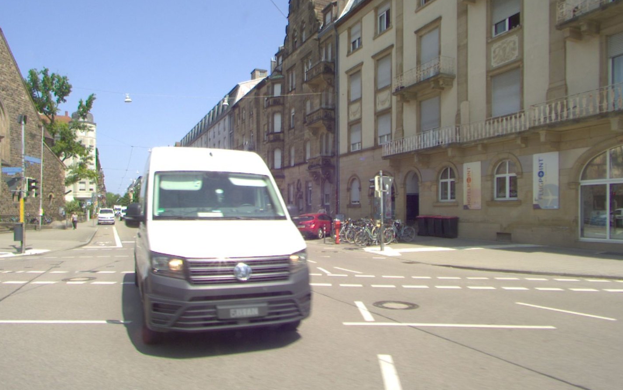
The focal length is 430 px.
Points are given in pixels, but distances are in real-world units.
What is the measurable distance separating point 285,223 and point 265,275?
106cm

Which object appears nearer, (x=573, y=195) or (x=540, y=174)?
(x=573, y=195)

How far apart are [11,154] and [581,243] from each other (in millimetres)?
47019

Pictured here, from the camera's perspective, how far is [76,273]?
36.3ft

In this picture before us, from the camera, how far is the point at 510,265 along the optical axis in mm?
13491

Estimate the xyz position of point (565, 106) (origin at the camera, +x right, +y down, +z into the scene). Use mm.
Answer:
(9457, -3150, 16781)

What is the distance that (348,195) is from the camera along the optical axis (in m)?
32.2

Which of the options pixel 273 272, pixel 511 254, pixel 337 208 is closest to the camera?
pixel 273 272

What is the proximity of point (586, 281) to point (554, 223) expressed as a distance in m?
7.41

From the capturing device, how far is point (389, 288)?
9.17 m

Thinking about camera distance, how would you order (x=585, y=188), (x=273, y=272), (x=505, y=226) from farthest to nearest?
(x=505, y=226) > (x=585, y=188) > (x=273, y=272)

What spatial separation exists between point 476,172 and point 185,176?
18.2 meters

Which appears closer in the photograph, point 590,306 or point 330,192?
point 590,306

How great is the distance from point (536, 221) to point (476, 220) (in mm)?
3150

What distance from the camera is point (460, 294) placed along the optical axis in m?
8.73

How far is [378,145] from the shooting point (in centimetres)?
2924

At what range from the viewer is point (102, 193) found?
146ft

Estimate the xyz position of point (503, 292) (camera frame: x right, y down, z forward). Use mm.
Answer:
(3969, 1957, 9128)

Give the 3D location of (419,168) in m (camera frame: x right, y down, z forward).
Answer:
(6.15, -1.44, 25.08)

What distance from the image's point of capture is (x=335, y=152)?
112 feet

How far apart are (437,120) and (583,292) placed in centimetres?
1619

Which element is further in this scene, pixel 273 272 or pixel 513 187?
pixel 513 187

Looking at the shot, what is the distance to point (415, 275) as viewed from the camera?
11.6 m
